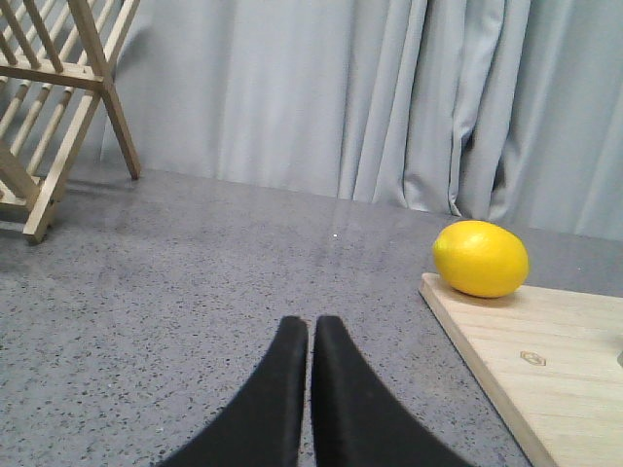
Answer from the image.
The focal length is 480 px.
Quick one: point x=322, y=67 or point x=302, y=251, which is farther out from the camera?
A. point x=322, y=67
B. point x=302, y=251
A. point x=322, y=67
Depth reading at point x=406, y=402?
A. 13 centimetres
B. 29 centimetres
B. 29 centimetres
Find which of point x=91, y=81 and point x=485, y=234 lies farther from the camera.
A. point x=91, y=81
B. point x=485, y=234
A. point x=91, y=81
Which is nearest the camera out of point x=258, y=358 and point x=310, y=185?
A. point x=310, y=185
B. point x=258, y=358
B. point x=258, y=358
